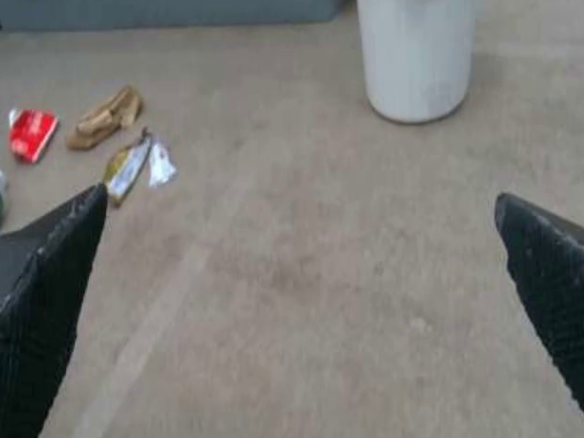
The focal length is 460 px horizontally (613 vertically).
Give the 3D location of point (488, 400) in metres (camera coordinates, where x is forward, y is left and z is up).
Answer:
(0.543, -0.218, -0.153)

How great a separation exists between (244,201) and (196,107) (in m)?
0.345

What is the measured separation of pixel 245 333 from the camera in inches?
25.55

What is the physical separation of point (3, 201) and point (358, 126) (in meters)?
0.758

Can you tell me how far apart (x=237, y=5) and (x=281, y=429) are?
1.040 m

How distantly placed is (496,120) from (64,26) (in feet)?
4.878

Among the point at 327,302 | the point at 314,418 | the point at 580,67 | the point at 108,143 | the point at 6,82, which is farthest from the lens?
the point at 6,82

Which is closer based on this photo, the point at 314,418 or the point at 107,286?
the point at 314,418

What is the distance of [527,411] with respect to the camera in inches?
20.86

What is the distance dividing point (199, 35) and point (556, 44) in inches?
36.15

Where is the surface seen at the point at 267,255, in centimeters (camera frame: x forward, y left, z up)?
(74.2, 4.1, -4.5)

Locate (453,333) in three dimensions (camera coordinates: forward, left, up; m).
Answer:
(0.606, -0.201, -0.108)

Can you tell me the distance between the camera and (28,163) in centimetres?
107.2

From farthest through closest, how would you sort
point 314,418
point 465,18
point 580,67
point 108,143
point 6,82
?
1. point 6,82
2. point 108,143
3. point 580,67
4. point 465,18
5. point 314,418

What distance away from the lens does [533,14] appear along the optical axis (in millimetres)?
1108

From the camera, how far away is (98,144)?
3.487ft

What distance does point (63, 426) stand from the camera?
0.592 m

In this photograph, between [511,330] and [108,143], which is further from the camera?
[108,143]

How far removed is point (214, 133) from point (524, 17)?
28.95 inches

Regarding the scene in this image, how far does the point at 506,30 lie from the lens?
1.083 meters

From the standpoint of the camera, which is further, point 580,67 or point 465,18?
point 580,67

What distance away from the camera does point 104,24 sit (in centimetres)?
156.2

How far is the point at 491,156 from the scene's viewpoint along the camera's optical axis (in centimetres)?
81.3
